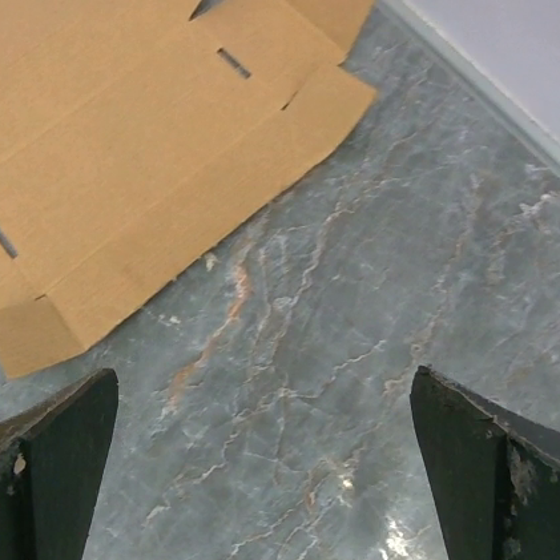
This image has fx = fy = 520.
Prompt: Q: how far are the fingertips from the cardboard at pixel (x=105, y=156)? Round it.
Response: 22 cm

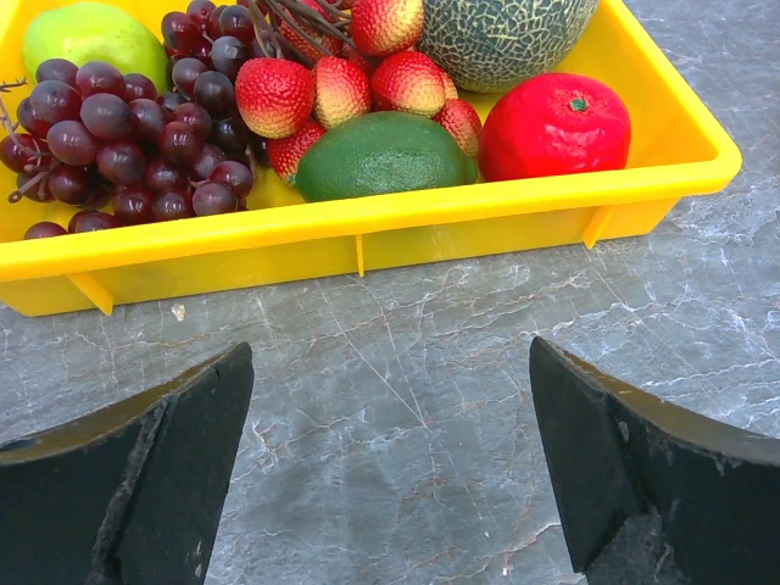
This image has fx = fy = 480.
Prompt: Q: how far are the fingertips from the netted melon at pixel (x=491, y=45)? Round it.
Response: 21 cm

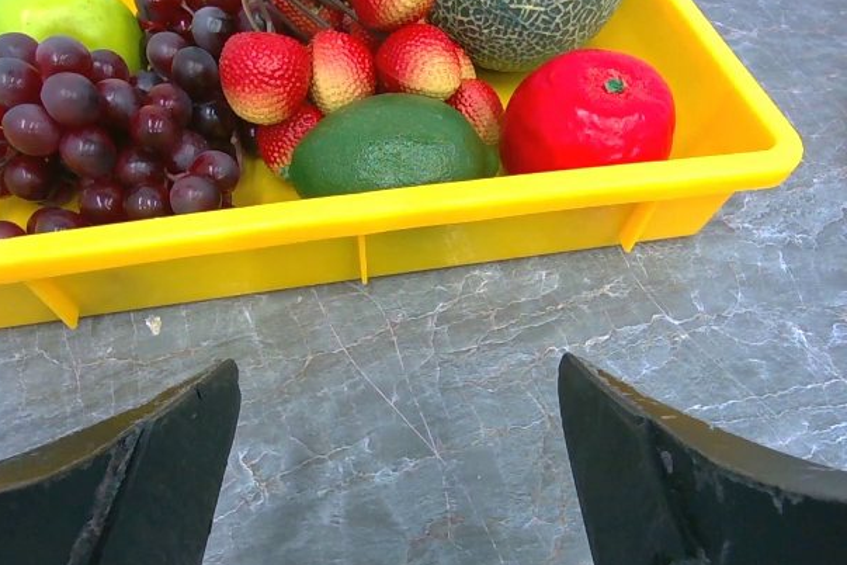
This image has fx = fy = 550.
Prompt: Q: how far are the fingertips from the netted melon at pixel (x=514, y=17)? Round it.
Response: 21 cm

